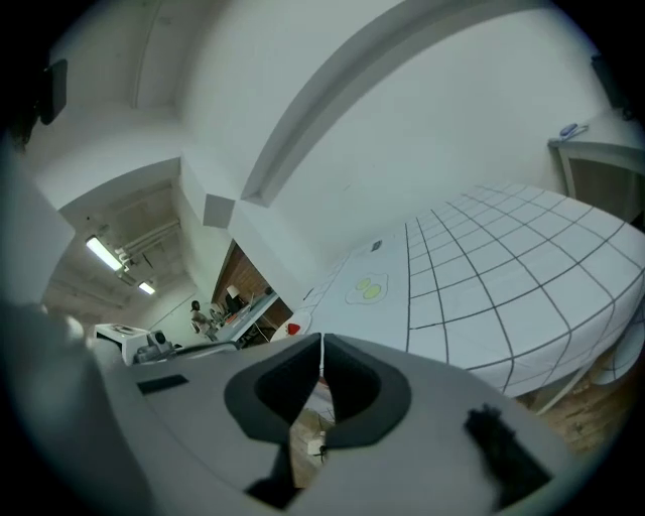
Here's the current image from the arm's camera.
Query: The point at (240, 285) or the point at (433, 265): which one is nearer the camera?
Result: The point at (433, 265).
Query: What depth would a depth sensor at the camera report for the point at (390, 343) (inches)?
Result: 7.6 inches.
Query: Is the point at (370, 288) further back in the scene than the point at (285, 222)? Answer yes or no.
Result: No.
Query: I want to know how far the point at (216, 293) is from the camera. Answer in inches.
Result: 113.9 inches.
Query: Calculate the distance from the point at (375, 201) to the point at (390, 343). Answer in inches.
Result: 22.3 inches.
Query: The point at (375, 201) is how far from the camera (inches)?
Result: 24.0 inches.
Query: How far apart are the point at (240, 285) and the point at (433, 265) in real space, point to point (inches)?
Result: 83.8 inches.
